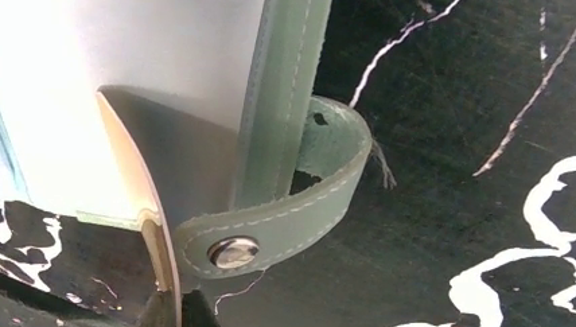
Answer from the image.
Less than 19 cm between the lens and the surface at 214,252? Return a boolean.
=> True
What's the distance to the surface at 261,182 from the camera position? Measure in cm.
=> 13.1 cm.
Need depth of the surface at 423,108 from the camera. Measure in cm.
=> 11.7 cm.
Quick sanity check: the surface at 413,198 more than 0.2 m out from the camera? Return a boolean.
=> False
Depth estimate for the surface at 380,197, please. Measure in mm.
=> 137 mm.
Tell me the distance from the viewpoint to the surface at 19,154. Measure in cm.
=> 14.4 cm.
